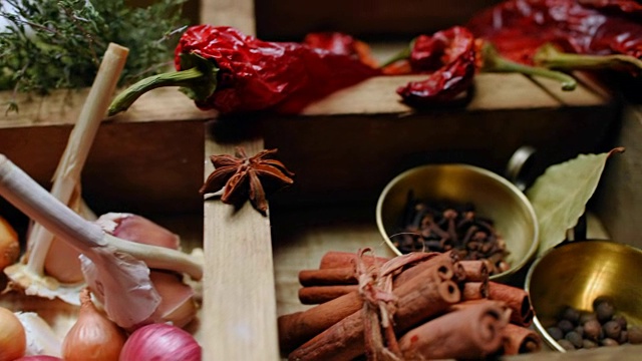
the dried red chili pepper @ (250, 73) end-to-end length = 0.104 metres
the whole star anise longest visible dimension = 0.032 metres
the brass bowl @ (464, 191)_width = 0.064 metres
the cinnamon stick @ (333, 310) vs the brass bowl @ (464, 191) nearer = The cinnamon stick
